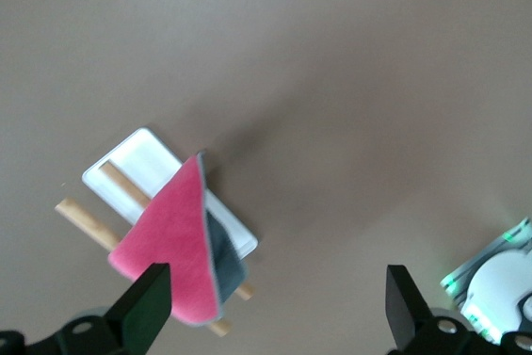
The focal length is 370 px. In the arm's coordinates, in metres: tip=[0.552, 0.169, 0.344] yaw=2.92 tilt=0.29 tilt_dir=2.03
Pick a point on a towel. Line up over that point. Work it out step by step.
Towel: pixel (176, 233)
Going straight down, the gripper lands at: (248, 102)
Gap right in the image ≈ -0.078 m
Gap up in the image ≈ -0.080 m
Image right, in the arm's axes = (cos(yaw), sin(yaw)) = (cos(2.92), sin(2.92)) = (-0.976, 0.220)
Image up, in the arm's axes = (-sin(yaw), cos(yaw)) = (-0.220, -0.976)
Move = gap right · image right + gap up · image up = -0.078 · (-0.976, 0.220) + (-0.080) · (-0.220, -0.976) = (0.094, 0.061) m
New position = tip + move = (0.552, 0.169) + (0.094, 0.061) = (0.646, 0.230) m
Length of the move = √(0.094² + 0.061²) = 0.112 m
Lined up to begin with (within 0.02 m)? 0.112 ≥ 0.02, so no
